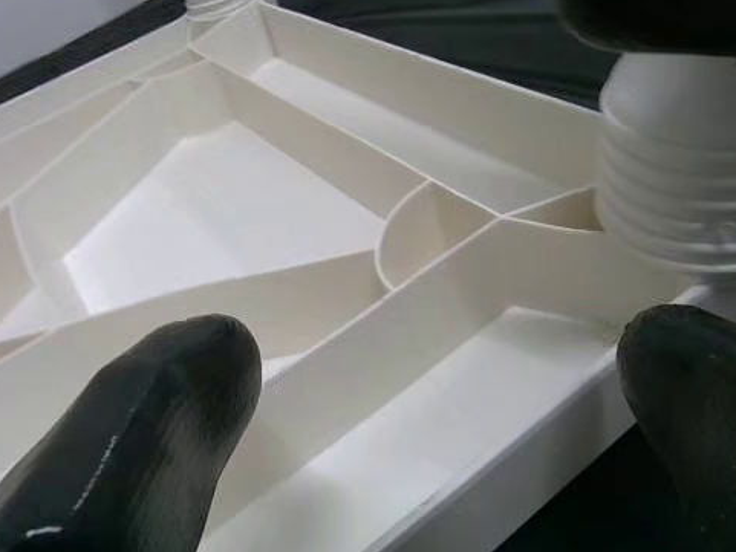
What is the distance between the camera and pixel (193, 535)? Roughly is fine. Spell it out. eight centimetres
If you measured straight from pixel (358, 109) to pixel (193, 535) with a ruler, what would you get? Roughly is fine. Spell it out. twenty-four centimetres
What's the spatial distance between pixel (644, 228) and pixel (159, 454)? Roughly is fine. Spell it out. nine centimetres
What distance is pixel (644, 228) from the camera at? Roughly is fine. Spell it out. eleven centimetres
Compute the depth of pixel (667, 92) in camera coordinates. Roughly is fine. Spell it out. ten centimetres
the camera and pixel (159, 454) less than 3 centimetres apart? no
